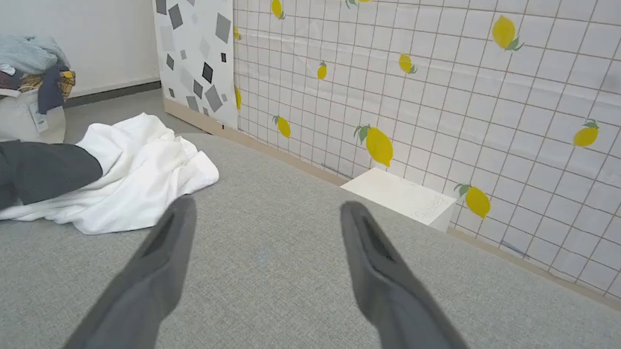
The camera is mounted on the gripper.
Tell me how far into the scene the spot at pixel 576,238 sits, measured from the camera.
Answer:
793 millimetres.
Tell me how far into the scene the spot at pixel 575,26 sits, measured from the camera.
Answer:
685 millimetres.
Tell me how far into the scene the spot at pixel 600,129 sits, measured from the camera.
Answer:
712 millimetres.
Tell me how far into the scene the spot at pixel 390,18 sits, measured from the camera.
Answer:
885 millimetres.
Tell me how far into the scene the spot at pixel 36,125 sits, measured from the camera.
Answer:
1241 millimetres.
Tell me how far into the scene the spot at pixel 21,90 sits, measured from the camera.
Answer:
1162 millimetres.
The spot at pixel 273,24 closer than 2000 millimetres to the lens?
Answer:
Yes.
